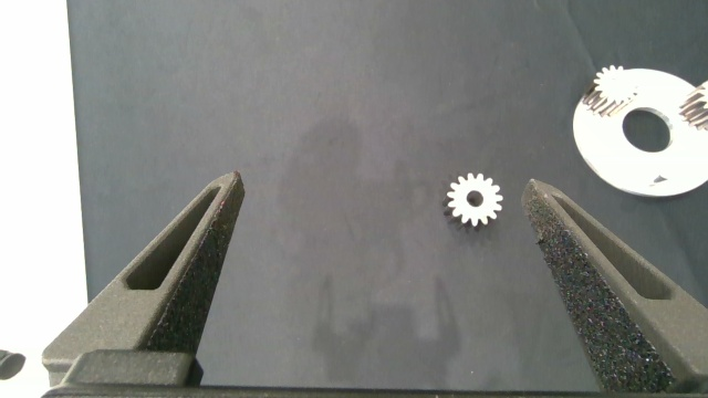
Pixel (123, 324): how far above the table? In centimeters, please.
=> 28.6
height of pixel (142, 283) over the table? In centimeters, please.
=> 27.5
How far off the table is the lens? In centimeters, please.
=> 35.4
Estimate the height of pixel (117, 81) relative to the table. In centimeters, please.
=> 0.0
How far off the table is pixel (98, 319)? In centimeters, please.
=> 28.5
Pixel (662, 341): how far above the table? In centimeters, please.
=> 27.9
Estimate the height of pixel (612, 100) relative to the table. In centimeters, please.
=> 3.0
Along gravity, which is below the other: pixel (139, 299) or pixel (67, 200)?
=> pixel (67, 200)
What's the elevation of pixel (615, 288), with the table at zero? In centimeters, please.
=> 26.9
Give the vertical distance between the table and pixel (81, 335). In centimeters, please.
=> 28.8
